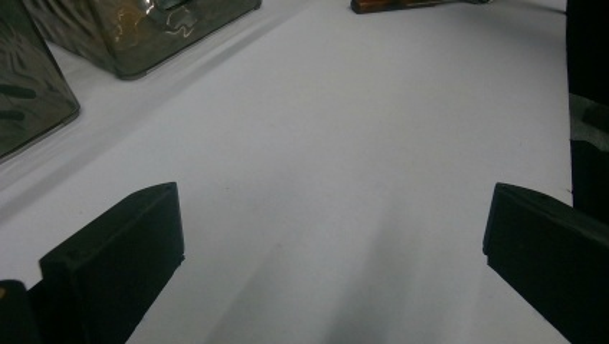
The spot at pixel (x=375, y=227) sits 153 mm from the camera.
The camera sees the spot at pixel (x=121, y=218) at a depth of 68 mm.
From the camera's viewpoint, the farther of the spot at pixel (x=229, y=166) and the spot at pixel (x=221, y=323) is the spot at pixel (x=229, y=166).
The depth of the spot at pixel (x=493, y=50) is 280 mm.
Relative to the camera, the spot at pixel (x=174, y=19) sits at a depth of 202 mm.
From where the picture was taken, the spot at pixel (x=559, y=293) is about 64 mm away.
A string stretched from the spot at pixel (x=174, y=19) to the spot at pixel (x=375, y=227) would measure 181 mm.
